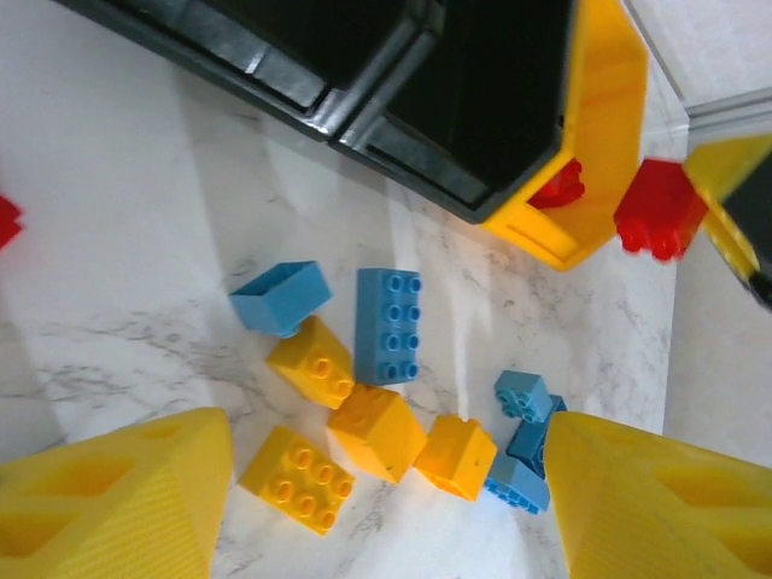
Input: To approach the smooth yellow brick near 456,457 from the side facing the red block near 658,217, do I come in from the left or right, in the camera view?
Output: Right
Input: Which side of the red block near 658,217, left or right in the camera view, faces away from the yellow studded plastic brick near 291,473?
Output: Right
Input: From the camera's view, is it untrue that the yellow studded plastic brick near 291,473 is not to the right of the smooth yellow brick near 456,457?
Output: No
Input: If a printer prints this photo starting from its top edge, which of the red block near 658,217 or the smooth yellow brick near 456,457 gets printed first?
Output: The red block
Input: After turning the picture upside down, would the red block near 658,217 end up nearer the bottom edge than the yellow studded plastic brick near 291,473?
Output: Yes
